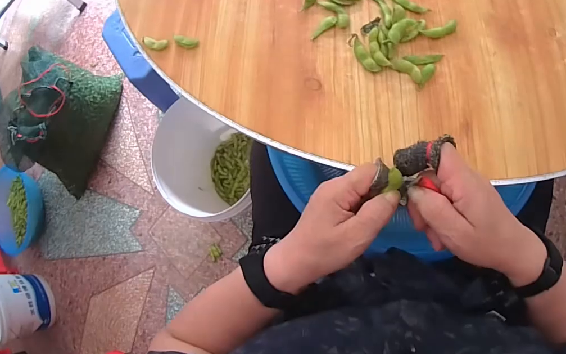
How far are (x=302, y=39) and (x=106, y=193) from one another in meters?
1.23

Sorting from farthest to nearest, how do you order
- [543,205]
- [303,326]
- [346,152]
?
[543,205] → [346,152] → [303,326]

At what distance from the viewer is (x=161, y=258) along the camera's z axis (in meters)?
1.19

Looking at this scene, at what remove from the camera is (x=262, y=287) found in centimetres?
30.2

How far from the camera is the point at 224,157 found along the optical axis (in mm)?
1130

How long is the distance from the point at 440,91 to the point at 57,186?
162.0 cm

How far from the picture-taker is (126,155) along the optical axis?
1.28m

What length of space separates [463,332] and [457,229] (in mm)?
83

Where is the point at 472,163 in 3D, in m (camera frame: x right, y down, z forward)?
(0.186, -0.011, 0.303)

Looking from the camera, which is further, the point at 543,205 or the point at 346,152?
the point at 543,205

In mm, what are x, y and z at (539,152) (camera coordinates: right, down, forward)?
(264, -21, 286)

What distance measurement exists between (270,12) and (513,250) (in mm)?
352

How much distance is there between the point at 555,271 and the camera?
226 millimetres

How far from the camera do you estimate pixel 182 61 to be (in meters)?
0.39

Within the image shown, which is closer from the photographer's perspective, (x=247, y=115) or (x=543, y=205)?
(x=247, y=115)

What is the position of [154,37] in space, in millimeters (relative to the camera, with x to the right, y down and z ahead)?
(-174, -172, 400)

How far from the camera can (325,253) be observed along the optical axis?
10.64 inches

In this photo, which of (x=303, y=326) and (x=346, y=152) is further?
(x=346, y=152)

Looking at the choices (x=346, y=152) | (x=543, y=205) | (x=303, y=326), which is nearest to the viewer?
(x=303, y=326)

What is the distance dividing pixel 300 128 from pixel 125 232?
1.14 meters

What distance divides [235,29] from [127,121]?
1.08 metres

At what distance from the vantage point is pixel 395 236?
418 millimetres

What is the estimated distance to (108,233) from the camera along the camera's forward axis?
1265 millimetres
